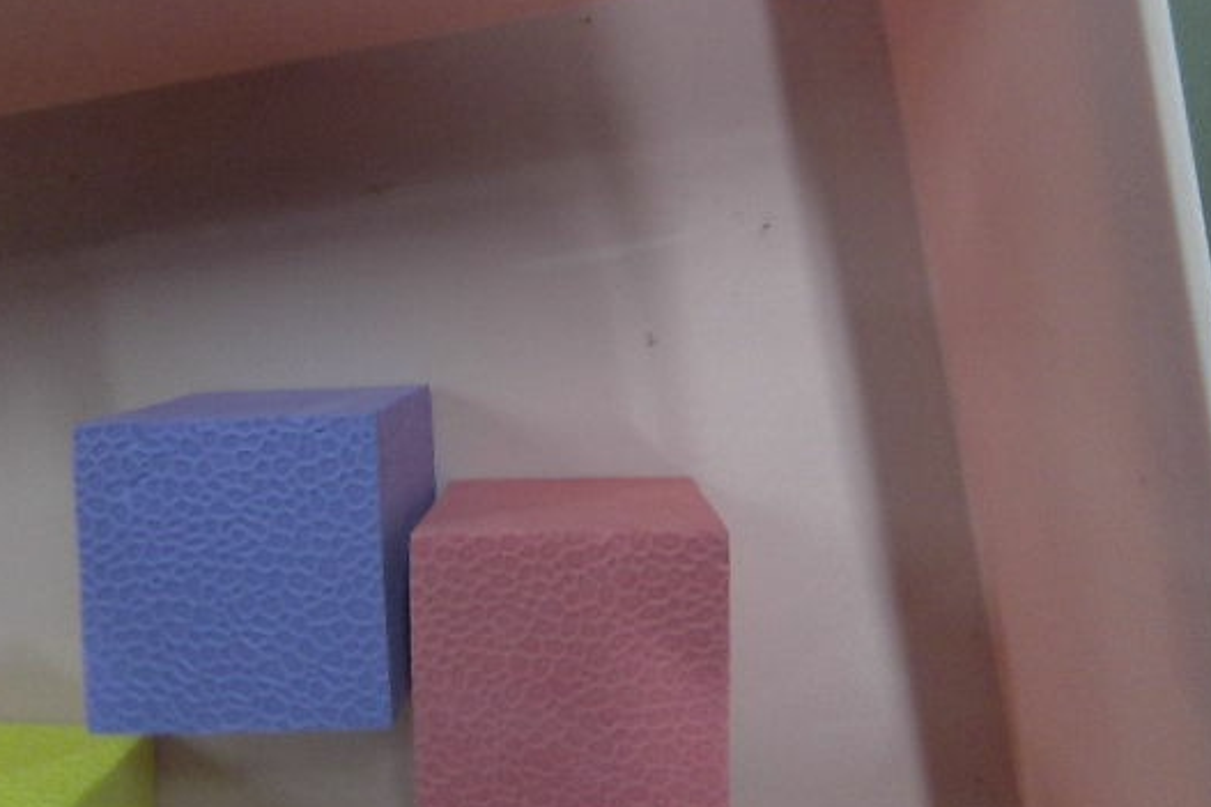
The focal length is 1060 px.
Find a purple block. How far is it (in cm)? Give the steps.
Position in the image: (249, 520)
Endpoints: (83, 568), (404, 557)
Apparent span = sqrt((404 - 83)^2 + (568 - 557)^2) = 321 px
True span ≈ 6.2 cm
Distance from the camera = focal length * true span / apparent span = 1060 * 6.2 / 321 = 20.5 cm
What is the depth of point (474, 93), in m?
0.267
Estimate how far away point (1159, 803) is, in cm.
19.4
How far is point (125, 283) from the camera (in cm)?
27.0
